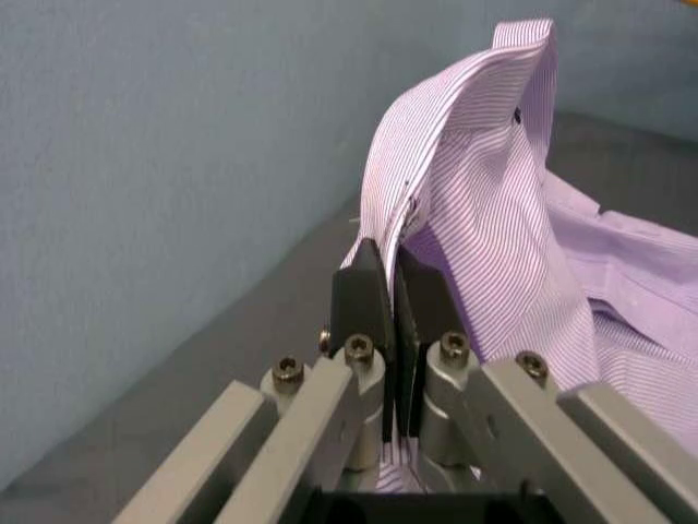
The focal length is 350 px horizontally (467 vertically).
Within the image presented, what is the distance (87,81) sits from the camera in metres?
0.31

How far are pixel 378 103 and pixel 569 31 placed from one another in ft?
1.01

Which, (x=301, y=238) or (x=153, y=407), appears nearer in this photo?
(x=153, y=407)

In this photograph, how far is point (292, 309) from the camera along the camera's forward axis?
0.43 m

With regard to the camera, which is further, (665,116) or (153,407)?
(665,116)

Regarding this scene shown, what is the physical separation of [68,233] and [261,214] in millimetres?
206

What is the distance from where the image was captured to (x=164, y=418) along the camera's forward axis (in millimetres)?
369

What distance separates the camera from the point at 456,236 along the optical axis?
164mm

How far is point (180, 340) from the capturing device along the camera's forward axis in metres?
0.44

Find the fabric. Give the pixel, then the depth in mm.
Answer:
[480, 207], 170 mm

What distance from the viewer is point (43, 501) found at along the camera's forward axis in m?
0.34

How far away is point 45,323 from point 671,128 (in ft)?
2.61

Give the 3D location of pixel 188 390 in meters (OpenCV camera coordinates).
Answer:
(-0.178, 0.106, 0.389)

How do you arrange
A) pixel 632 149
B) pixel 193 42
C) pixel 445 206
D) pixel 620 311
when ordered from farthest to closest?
pixel 632 149 → pixel 193 42 → pixel 620 311 → pixel 445 206

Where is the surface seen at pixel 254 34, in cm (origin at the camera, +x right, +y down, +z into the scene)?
(-10.5, -19.2, 39.2)

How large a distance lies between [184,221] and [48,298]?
0.449 ft

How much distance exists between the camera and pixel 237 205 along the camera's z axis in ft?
1.44

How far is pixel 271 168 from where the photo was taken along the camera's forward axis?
456 millimetres
